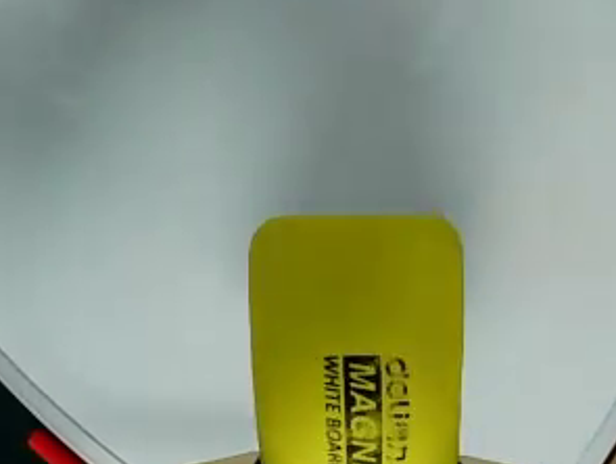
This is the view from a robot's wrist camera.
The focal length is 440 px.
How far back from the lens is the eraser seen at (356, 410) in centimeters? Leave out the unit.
8.5
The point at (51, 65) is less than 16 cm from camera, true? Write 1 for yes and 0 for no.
0
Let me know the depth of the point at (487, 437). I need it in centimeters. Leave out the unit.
19.3
